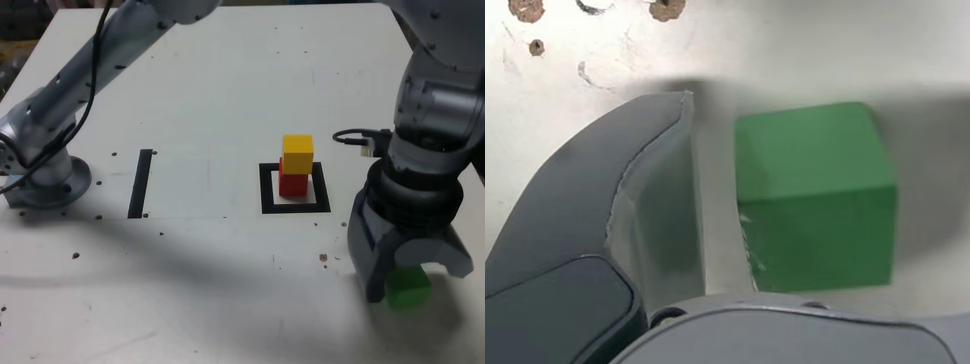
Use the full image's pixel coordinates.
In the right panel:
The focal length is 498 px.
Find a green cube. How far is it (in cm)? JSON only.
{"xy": [815, 197], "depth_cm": 12.2}
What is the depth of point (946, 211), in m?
0.178
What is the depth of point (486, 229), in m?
0.196
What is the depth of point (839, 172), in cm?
12.6
